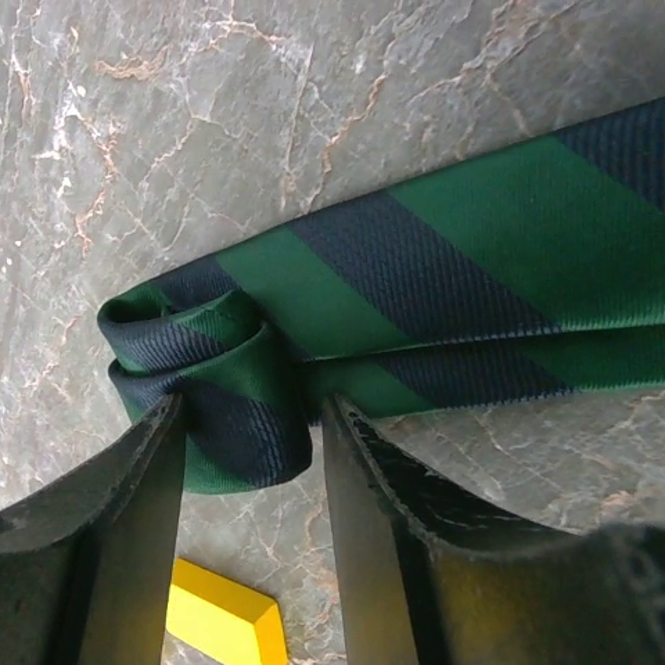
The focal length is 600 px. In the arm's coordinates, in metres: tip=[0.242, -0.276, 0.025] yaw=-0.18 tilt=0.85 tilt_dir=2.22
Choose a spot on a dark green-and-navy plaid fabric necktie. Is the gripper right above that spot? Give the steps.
Dark green-and-navy plaid fabric necktie: pixel (610, 256)
Spot straight below the gripper: (254, 409)
Offset right in the picture: about 0.071 m
Offset up in the picture: about 0.047 m
Picture right, in the arm's axes = (cos(yaw), sin(yaw)) = (cos(-0.18), sin(-0.18)) = (0.984, -0.179)
Picture up, in the arm's axes = (-sin(yaw), cos(yaw)) = (0.179, 0.984)
Move = offset right * picture right + offset up * picture up = 0.071 * (0.984, -0.179) + 0.047 * (0.179, 0.984) = (0.078, 0.034) m
New position = tip + move = (0.242, -0.276) + (0.078, 0.034) = (0.320, -0.242) m
Distance to move = sqrt(0.078^2 + 0.034^2) = 0.085 m
Lined up (within 0.02 m)? 0.085 >= 0.02, so no
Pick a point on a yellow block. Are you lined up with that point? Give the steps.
Yellow block: pixel (222, 617)
Spot straight below the gripper: (254, 409)
Offset right in the picture: about -0.020 m
Offset up in the picture: about -0.085 m
Picture right, in the arm's axes = (cos(yaw), sin(yaw)) = (cos(-0.18), sin(-0.18)) = (0.984, -0.179)
Picture up, in the arm's axes = (-sin(yaw), cos(yaw)) = (0.179, 0.984)
Move = offset right * picture right + offset up * picture up = -0.020 * (0.984, -0.179) + (-0.085) * (0.179, 0.984) = (-0.035, -0.080) m
New position = tip + move = (0.242, -0.276) + (-0.035, -0.080) = (0.207, -0.356) m
Distance to move = sqrt((-0.035)^2 + (-0.080)^2) = 0.087 m
Lined up (within 0.02 m)? 0.087 >= 0.02, so no
